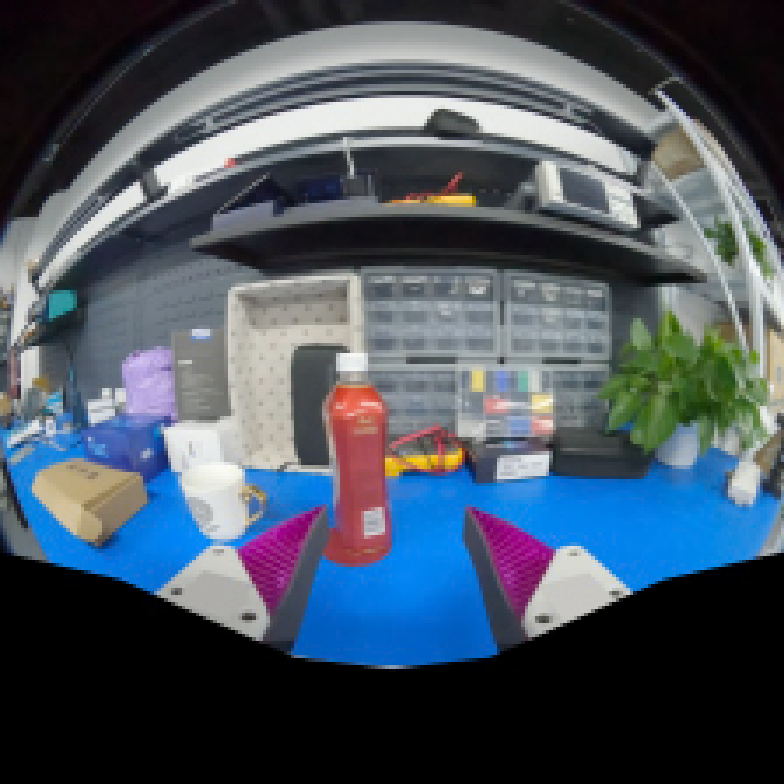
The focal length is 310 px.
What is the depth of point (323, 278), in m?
0.483
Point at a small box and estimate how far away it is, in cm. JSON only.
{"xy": [516, 460], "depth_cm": 47.9}
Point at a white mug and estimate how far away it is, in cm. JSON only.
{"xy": [222, 502], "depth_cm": 29.4}
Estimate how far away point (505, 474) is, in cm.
48.4
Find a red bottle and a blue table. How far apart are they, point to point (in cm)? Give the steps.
Red bottle: at (358, 477), depth ≈ 29.8 cm
Blue table: at (596, 526), depth ≈ 31.1 cm
Difference across the image ≈ 32.3 cm
Depth difference = 31.1 - 29.8 = 1.3 cm
Total distance = sqrt(difference across the image^2 + depth difference^2) = sqrt(32.3^2 + 1.3^2) = 32.3 cm
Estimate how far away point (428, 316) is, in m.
0.578
